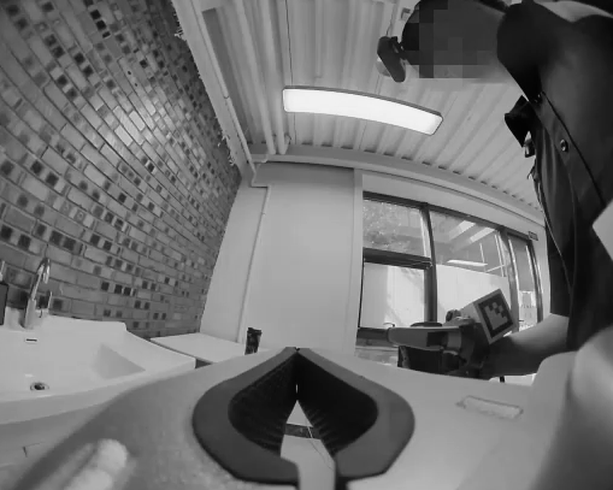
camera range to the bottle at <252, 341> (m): 0.89
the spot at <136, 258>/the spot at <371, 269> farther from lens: spot at <371, 269>
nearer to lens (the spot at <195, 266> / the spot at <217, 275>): spot at <195, 266>
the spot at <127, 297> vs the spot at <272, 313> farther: spot at <272, 313>
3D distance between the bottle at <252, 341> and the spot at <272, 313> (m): 0.54
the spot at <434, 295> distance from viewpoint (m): 1.71
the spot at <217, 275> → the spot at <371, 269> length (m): 1.58
